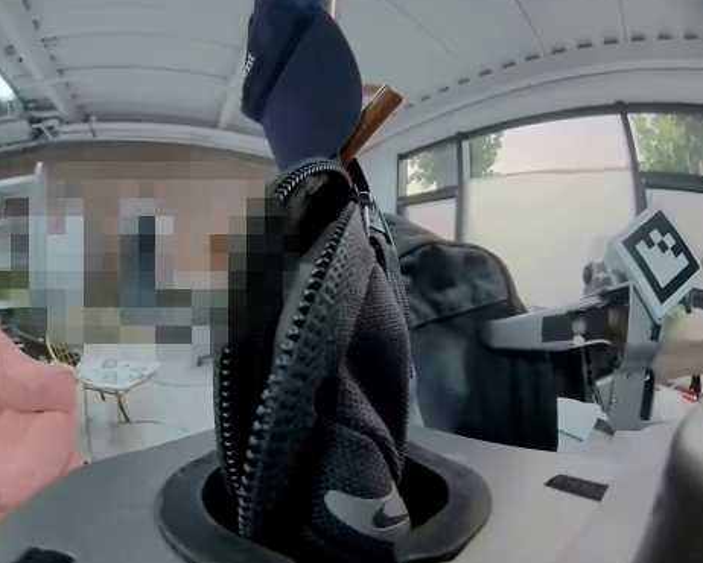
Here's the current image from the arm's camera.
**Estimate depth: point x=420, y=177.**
Roughly 2908 millimeters from the viewpoint.

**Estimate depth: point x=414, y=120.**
Roughly 2450 millimeters from the viewpoint.

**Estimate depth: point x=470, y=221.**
Roughly 2501 millimeters from the viewpoint.

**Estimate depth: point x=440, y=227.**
Roughly 2799 millimeters from the viewpoint.

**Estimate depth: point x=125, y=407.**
Roughly 871 millimeters from the viewpoint.

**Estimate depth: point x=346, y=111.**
Roughly 145 millimeters from the viewpoint.

